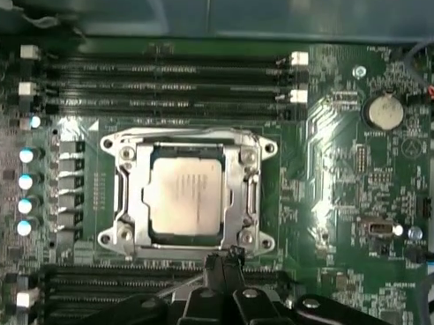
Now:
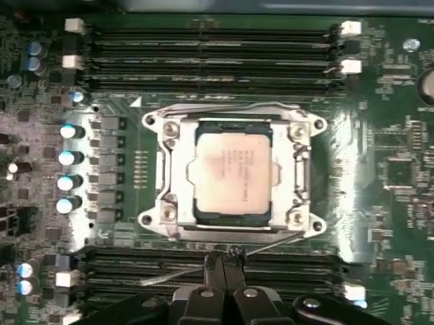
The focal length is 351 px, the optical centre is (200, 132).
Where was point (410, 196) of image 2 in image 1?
[353, 216]
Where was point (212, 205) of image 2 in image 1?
[166, 226]
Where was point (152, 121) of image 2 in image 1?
[109, 145]
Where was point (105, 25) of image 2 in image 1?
[62, 50]
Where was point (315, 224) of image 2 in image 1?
[264, 242]
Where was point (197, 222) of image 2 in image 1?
[152, 242]
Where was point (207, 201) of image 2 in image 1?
[162, 222]
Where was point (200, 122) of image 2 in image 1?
[156, 147]
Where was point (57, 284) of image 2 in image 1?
[17, 303]
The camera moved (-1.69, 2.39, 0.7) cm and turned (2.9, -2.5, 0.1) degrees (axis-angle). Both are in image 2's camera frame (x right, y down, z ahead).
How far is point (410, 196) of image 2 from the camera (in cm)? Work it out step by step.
Match in image 1: (353, 216)
Lens distortion: small
With the camera's turn undone = (353, 216) rotated by (-2.9, 2.5, -0.1) degrees = (374, 237)
Disparity in y = 237 - 196 = 41 px
Pixels from centre = 237 - 132 = 105 px
Depth = (focal length * move down - pixels from centre * move ahead) / disparity = (351 * 2.39 - 105 * 0.7) / 41 = (838.89 - 73.5) / 41 = 765.39 / 41 = 18.7 cm
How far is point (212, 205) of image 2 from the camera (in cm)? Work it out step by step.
Match in image 1: (166, 226)
Lens distortion: small
With the camera's turn undone = (166, 226) rotated by (-2.9, 2.5, -0.1) degrees = (181, 245)
Disparity in y = 245 - 205 = 40 px
Pixels from centre = 245 - 132 = 113 px
Depth = (focal length * move down - pixels from centre * move ahead) / disparity = (351 * 2.39 - 113 * 0.7) / 40 = (838.89 - 79.1) / 40 = 759.79 / 40 = 19.0 cm
